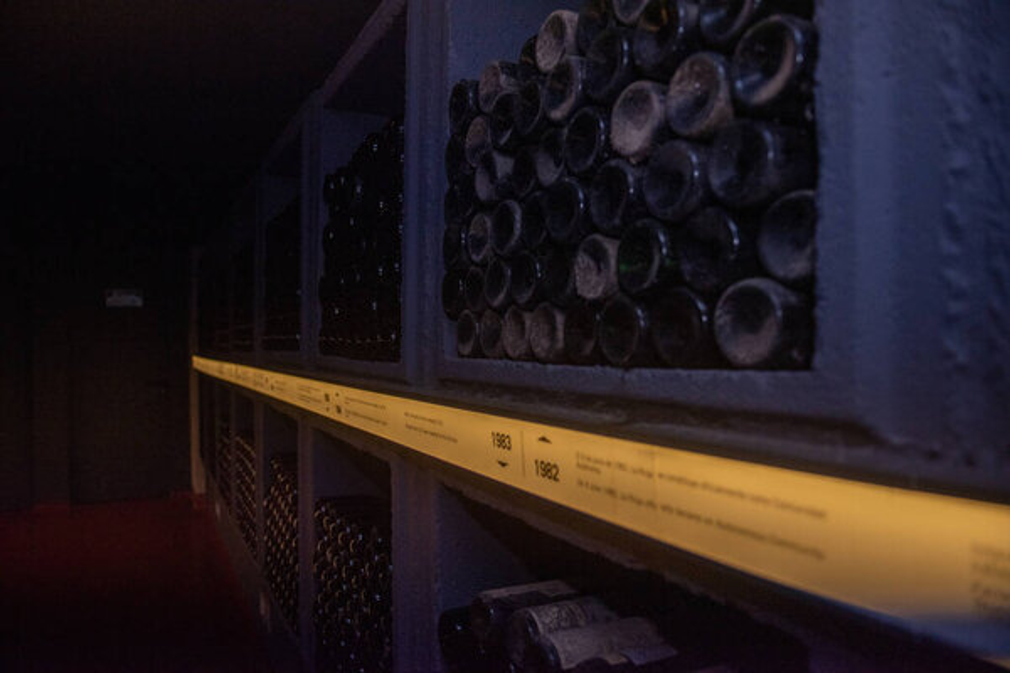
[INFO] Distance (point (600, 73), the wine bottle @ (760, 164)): 9 inches.
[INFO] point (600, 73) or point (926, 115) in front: Point (926, 115).
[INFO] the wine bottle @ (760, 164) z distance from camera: 32 inches.
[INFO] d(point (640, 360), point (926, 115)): 12 inches.
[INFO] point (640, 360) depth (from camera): 37 inches.
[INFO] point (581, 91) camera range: 40 inches.
